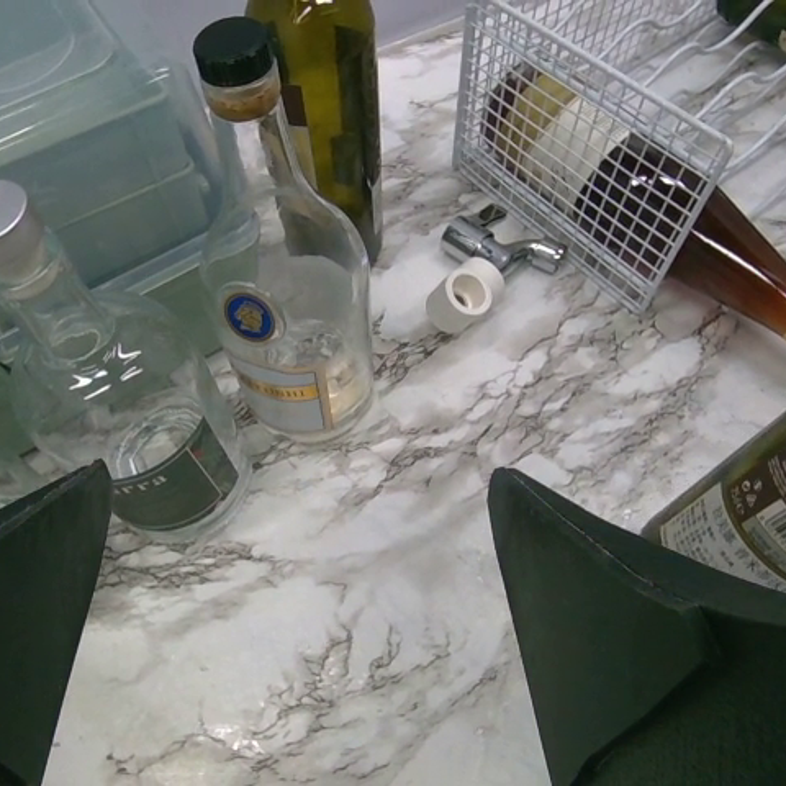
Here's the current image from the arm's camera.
Prompt: Suppose a lens blur is added that grows stronger with distance from the camera. Which of the olive-green wine bottle at <325, 41> or the black cap at <233, 49> would be more blurred?
Response: The olive-green wine bottle.

Prompt: Suppose the olive-green wine bottle at <325, 41> were placed in the black cap at <233, 49>'s spot. Would it appear larger in the camera image than it does now?
Response: Yes.

Prompt: What sign is the black cap at <233, 49>'s horizontal offset from centre if leftward counts as positive, positive or negative?
Response: Positive.

